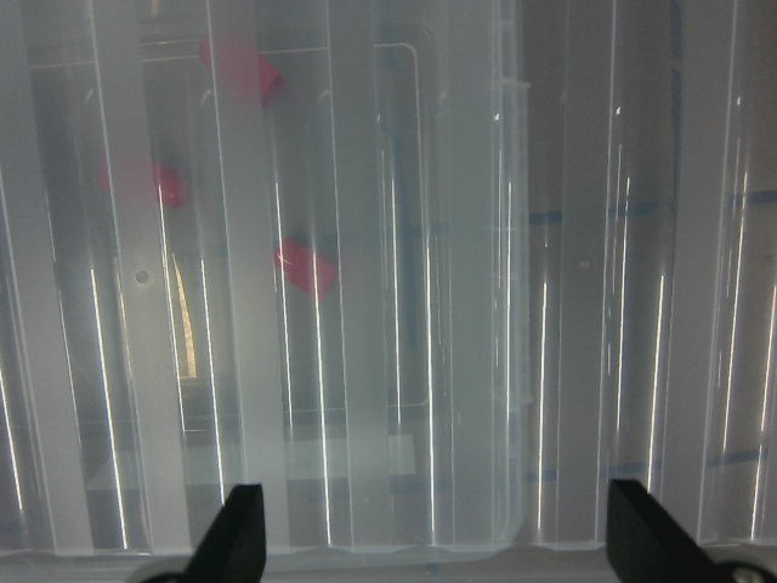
| the small red plastic block at (271,81) distance from fingertips (inches) | 9.2 |
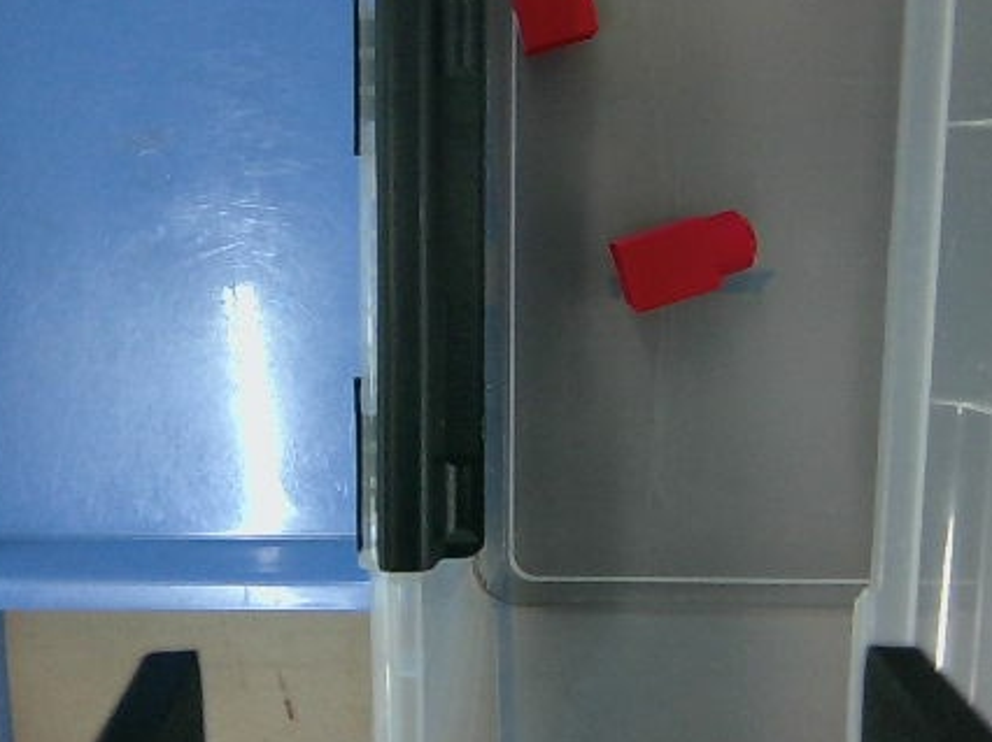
| the shallow blue plastic tray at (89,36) distance from fingertips (inches) | 15.8 |
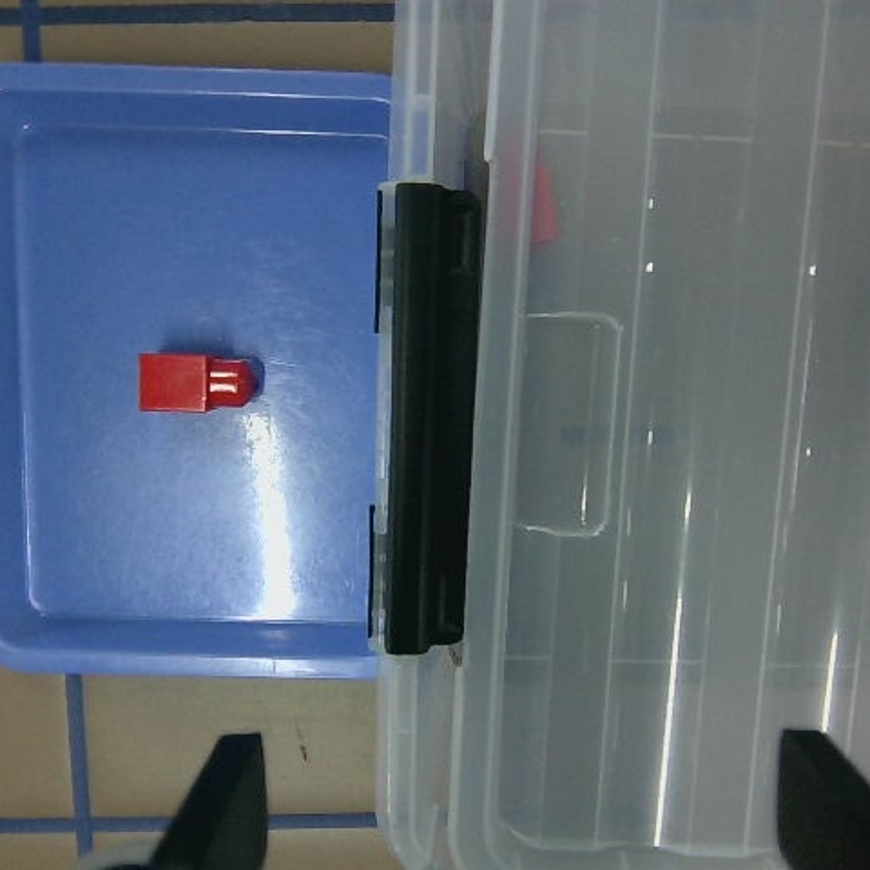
| the shallow blue plastic tray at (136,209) distance from fingertips (inches) | 16.2 |
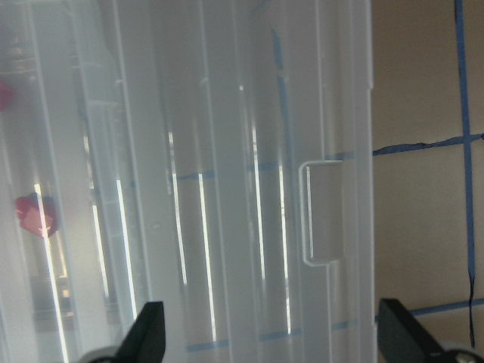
| the small red plastic block at (7,94) distance from fingertips (inches) | 16.9 |
